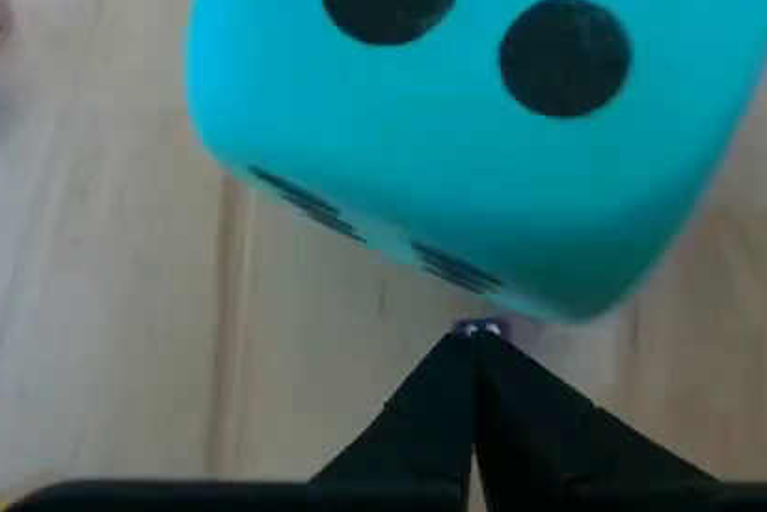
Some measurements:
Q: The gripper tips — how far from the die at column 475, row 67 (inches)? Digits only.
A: 2.0
